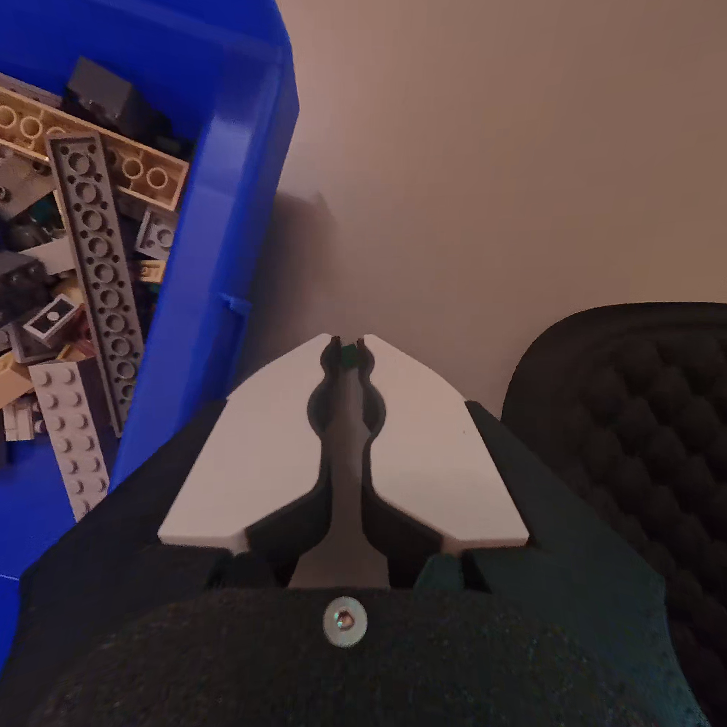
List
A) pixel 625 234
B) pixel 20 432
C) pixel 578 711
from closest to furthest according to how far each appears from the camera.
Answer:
pixel 578 711
pixel 20 432
pixel 625 234

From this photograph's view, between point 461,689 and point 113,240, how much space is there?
0.458 feet

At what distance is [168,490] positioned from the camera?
6.9 cm

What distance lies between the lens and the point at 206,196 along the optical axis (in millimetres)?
90

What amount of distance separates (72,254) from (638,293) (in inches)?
8.03

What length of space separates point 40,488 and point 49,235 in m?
0.10

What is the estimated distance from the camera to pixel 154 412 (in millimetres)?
94

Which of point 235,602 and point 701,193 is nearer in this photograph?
point 235,602

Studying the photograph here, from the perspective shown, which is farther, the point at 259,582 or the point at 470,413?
the point at 470,413

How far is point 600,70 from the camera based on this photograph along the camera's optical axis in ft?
0.47

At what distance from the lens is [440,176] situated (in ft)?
0.47

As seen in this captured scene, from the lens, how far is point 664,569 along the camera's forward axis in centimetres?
14.1

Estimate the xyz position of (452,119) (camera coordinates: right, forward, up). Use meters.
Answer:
(0.033, 0.142, 0.092)

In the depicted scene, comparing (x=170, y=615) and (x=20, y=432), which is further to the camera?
(x=20, y=432)

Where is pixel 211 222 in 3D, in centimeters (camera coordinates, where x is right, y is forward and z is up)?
(-3.8, 9.0, 3.5)

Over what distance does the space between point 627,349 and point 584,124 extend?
0.09m

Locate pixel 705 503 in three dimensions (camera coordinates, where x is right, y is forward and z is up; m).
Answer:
(0.124, 0.139, -0.051)

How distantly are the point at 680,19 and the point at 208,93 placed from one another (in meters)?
0.18

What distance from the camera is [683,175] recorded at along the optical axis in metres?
0.15

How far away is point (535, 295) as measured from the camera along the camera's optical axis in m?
0.15

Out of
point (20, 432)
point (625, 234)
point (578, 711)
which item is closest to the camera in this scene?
point (578, 711)

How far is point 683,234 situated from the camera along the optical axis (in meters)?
0.15

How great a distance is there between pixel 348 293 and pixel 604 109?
4.73 inches
